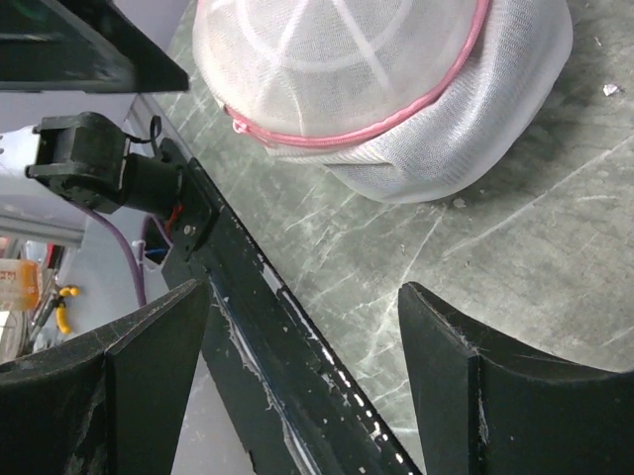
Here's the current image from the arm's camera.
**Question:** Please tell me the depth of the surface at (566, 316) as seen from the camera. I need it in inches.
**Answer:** 8.1

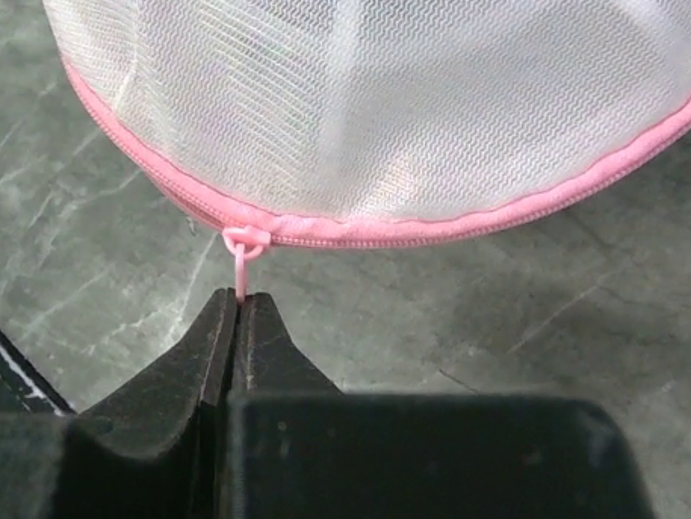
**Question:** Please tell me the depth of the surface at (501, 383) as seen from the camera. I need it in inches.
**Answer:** 8.2

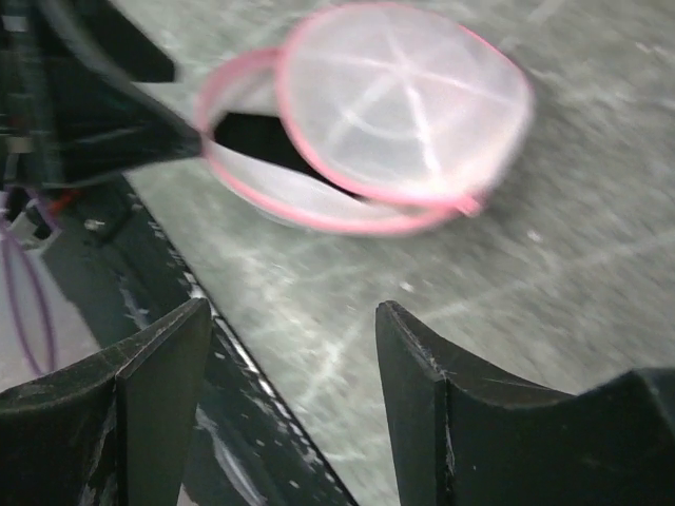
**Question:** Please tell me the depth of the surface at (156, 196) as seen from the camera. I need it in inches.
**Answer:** 16.7

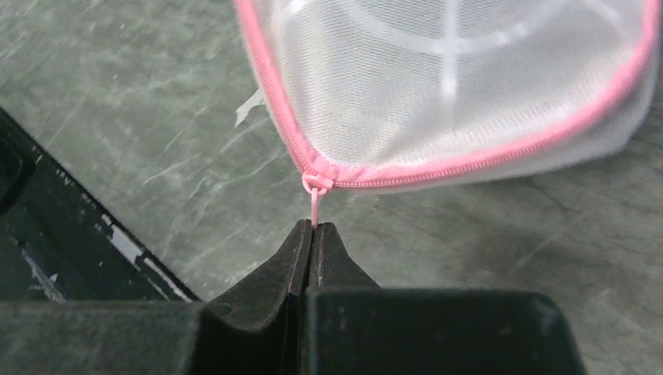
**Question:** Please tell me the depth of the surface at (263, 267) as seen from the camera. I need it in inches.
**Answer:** 4.0

